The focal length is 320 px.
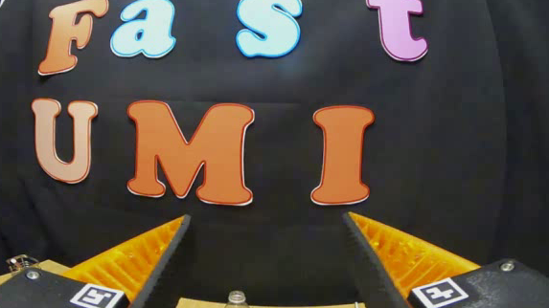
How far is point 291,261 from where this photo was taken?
0.74 meters

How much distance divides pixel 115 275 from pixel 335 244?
71.4cm

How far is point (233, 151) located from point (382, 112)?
0.36m

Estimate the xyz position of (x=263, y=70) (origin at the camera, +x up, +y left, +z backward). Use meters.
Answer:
(0.216, 0.022, -0.693)

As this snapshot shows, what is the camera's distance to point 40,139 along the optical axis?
28.29 inches

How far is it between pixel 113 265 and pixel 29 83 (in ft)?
3.18

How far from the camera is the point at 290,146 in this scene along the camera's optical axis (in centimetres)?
70.9

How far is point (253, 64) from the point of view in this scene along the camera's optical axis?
0.69m

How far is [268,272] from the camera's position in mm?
744

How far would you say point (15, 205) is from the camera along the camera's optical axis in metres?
0.69

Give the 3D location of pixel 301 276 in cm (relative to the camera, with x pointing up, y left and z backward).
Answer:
(-35.7, -7.1, -74.8)

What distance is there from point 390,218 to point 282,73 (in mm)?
470

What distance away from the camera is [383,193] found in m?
0.71

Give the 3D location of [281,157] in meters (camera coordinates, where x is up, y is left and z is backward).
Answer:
(-0.008, -0.016, -0.711)

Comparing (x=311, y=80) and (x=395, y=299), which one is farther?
(x=311, y=80)

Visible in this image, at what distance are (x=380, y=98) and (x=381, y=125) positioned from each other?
0.238 feet

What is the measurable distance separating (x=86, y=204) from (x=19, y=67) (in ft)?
1.75

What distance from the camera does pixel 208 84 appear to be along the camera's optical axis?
70.1 cm

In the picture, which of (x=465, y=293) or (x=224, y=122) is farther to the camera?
(x=224, y=122)

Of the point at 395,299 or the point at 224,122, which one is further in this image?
the point at 224,122

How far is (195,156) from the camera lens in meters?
0.71
